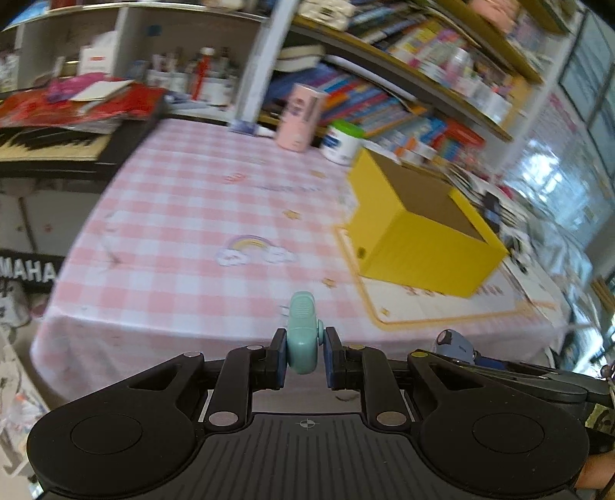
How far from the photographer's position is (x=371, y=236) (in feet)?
1.275

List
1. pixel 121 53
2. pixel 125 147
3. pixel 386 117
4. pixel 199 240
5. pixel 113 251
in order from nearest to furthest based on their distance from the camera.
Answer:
pixel 113 251
pixel 199 240
pixel 125 147
pixel 121 53
pixel 386 117

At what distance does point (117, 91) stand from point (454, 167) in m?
1.017

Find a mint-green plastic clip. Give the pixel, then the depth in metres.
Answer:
(303, 331), 0.123 metres

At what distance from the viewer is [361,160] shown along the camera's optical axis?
473mm

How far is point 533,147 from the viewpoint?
1.187m

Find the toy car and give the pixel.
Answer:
(456, 346)

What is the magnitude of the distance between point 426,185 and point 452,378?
0.534 meters

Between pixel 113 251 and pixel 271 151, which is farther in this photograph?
pixel 271 151

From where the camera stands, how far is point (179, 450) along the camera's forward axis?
4.6 centimetres

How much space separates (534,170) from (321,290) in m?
1.818

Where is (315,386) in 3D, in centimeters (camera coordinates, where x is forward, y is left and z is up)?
(32.4, -0.8, -14.4)

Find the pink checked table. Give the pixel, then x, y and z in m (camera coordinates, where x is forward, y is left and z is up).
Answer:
(200, 208), at (0.385, 0.155, 0.082)

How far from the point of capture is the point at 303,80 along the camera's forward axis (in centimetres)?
68.1

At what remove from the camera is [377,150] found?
0.745 metres

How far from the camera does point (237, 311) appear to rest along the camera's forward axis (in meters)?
0.287

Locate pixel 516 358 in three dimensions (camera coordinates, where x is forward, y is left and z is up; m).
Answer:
(0.633, -0.590, -0.263)

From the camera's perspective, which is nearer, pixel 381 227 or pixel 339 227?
pixel 381 227

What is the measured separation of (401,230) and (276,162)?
0.344m

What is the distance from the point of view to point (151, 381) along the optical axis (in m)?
0.074
